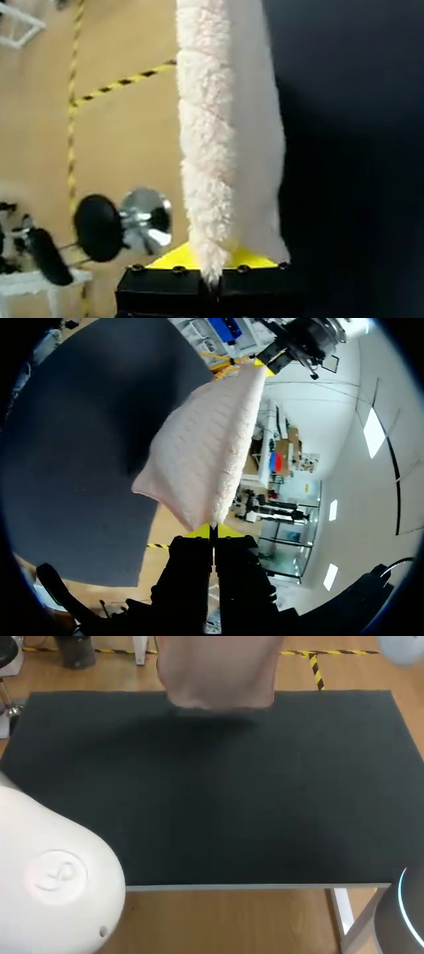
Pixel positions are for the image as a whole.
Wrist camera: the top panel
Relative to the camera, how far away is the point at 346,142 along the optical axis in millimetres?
425

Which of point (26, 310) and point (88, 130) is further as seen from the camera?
point (26, 310)

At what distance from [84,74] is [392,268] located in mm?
2059

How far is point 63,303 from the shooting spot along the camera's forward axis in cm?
183.0

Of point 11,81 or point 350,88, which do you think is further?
point 11,81

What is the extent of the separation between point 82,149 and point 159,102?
0.681 meters

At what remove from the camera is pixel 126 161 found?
5.377 feet

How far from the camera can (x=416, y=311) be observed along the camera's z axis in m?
0.343

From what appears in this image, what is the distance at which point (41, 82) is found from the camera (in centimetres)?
217.5

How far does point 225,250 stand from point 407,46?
18.55 inches

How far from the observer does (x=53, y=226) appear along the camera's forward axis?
1.945m

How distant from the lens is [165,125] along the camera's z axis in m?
1.526

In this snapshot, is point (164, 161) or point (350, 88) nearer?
point (350, 88)

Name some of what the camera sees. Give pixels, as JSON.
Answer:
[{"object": "towel", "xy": [218, 58]}]

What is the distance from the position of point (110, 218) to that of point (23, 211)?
1585 millimetres

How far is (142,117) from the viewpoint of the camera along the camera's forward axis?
1.599m

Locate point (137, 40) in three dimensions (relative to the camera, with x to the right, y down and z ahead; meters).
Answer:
(-0.461, -0.726, 1.671)

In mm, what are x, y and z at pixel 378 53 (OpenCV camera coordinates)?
(273, -163, 403)
